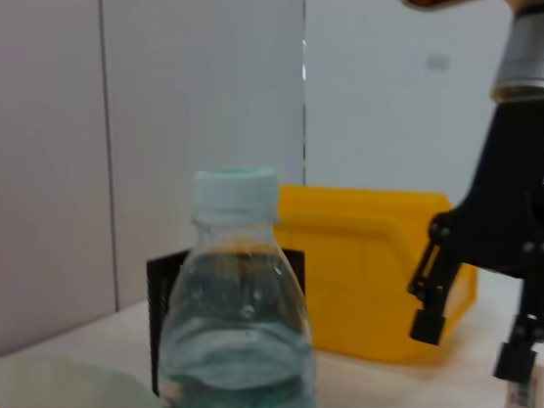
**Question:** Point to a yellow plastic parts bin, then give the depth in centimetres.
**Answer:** (374, 261), 44.3 centimeters

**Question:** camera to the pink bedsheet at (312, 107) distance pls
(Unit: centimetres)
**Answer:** can't see any pink bedsheet

